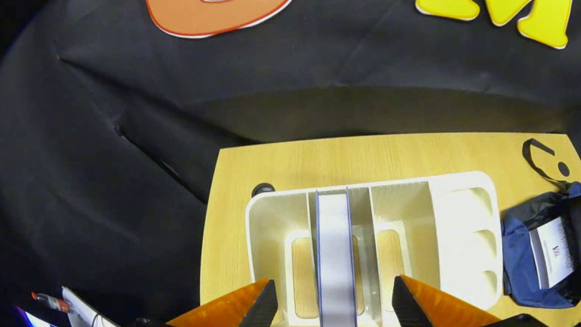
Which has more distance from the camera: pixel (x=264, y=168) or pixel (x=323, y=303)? pixel (x=264, y=168)
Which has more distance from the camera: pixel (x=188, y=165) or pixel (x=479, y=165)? pixel (x=188, y=165)
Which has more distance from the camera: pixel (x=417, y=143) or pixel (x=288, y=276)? pixel (x=417, y=143)
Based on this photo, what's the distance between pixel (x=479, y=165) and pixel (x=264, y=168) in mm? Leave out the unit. 507
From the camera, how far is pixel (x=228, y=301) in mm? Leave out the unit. 107
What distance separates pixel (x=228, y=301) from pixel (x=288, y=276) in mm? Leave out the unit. 302
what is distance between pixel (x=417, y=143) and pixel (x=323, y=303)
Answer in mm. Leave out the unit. 467
